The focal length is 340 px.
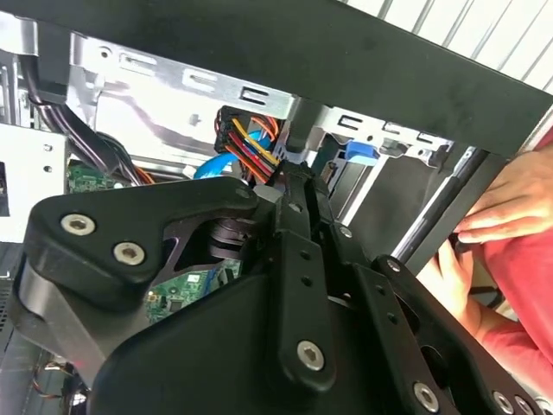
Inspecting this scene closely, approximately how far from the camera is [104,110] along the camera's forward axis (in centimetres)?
28.9

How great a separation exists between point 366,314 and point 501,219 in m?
0.408

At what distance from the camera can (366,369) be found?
74 mm

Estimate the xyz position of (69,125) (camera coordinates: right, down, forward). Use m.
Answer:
(-0.099, -0.039, 0.164)

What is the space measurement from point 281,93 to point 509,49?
13.29 inches

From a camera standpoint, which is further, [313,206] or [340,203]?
[340,203]

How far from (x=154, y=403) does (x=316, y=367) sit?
0.028 m

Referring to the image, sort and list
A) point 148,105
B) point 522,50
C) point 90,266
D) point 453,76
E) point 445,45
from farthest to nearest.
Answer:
1. point 522,50
2. point 445,45
3. point 148,105
4. point 453,76
5. point 90,266

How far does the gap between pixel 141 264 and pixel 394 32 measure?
12.4 centimetres

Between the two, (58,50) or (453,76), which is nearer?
(58,50)

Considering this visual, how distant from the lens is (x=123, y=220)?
77mm

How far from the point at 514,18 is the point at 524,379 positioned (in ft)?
2.021

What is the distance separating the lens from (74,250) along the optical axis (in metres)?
0.064

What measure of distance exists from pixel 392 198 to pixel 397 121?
0.106 m

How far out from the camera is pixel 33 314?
72 millimetres

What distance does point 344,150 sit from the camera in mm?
185

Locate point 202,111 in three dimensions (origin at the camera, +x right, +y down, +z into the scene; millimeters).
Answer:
(-65, -86, 310)

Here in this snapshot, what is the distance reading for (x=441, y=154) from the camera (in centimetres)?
18.8

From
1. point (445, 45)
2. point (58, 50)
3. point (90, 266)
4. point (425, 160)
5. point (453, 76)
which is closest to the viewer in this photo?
point (90, 266)

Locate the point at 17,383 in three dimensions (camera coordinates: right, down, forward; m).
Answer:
(-0.227, 0.157, 0.299)

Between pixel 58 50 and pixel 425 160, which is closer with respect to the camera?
pixel 58 50

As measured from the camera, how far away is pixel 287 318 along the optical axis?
6.8 centimetres

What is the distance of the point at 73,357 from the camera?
67 mm
